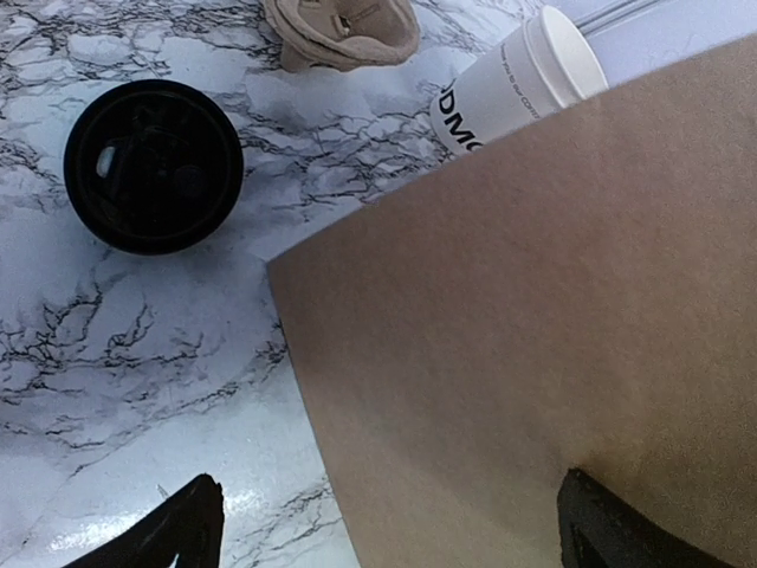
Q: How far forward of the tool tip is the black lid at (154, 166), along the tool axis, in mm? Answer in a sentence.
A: The gripper's remaining advance to be level with the black lid at (154, 166) is 118 millimeters.
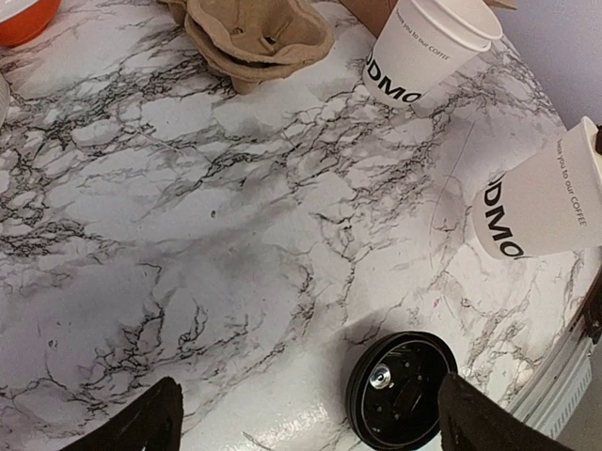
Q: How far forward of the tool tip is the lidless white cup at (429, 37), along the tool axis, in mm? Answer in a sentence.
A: The gripper's remaining advance to be level with the lidless white cup at (429, 37) is 179 millimeters.
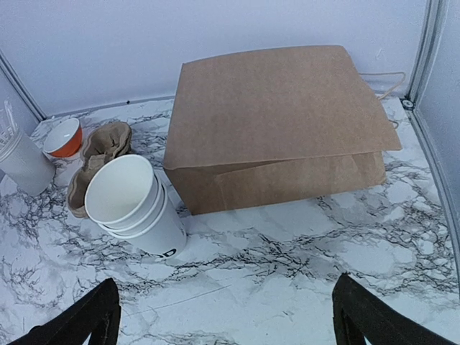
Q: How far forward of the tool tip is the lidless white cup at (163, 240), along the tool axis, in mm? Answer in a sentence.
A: The gripper's remaining advance to be level with the lidless white cup at (163, 240) is 156 millimeters.
